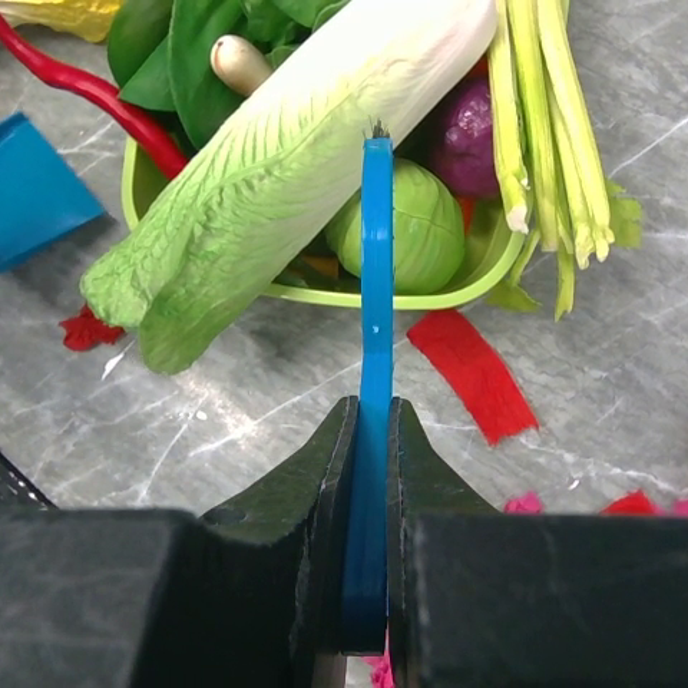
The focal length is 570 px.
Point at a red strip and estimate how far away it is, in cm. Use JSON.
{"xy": [452, 344], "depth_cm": 43.2}
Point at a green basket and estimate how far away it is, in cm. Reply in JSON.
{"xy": [141, 189], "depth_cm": 38.7}
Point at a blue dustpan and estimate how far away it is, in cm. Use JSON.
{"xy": [3, 197], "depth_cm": 46.7}
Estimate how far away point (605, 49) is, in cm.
44.5
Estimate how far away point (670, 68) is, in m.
0.439
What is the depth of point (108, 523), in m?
0.034
